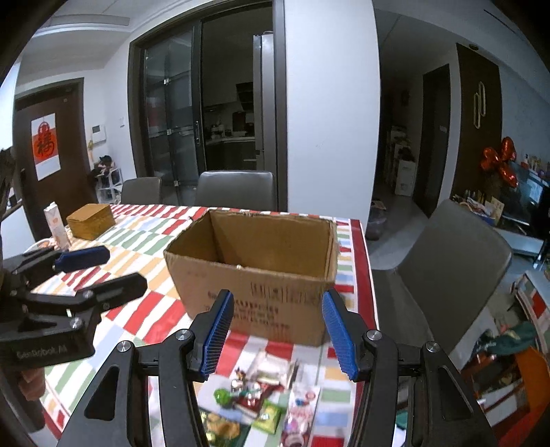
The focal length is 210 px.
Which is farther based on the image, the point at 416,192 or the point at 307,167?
the point at 416,192

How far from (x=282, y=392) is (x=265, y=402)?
31 millimetres

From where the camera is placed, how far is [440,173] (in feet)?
6.712

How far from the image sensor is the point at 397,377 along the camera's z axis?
50 millimetres

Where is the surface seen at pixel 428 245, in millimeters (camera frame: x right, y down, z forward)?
(518, 29, 595)

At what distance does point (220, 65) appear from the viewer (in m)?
2.773

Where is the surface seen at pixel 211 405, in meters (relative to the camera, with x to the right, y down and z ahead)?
(-0.089, 0.228, 0.208)

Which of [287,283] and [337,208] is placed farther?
[337,208]

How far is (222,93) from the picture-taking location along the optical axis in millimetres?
3070

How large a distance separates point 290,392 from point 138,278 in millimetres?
239

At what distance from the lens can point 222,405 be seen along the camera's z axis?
0.211 metres

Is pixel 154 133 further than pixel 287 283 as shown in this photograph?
Yes

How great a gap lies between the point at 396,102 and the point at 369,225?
2988 mm

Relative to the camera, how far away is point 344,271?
1.476ft

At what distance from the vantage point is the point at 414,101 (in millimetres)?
2442

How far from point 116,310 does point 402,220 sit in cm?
272.6

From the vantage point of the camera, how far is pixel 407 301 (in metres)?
0.648

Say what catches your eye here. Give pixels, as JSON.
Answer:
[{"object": "wicker box", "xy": [90, 220]}]
